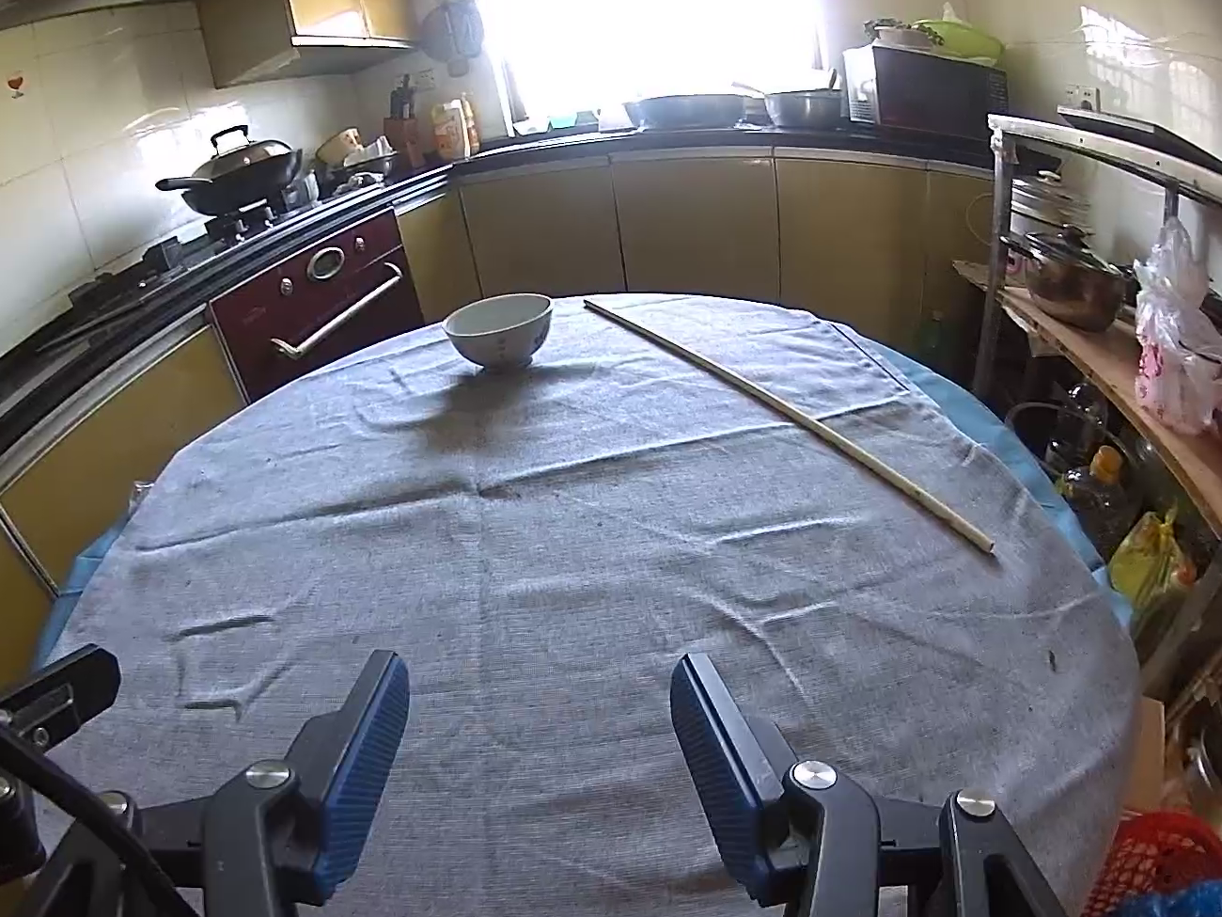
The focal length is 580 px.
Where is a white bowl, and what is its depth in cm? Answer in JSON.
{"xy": [501, 331], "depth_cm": 53.2}
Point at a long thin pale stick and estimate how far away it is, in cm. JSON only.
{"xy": [821, 429], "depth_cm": 40.6}
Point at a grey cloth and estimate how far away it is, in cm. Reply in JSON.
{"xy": [571, 561], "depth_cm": 35.5}
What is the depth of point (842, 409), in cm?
42.7
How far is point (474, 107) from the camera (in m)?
1.699
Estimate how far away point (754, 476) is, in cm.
38.5
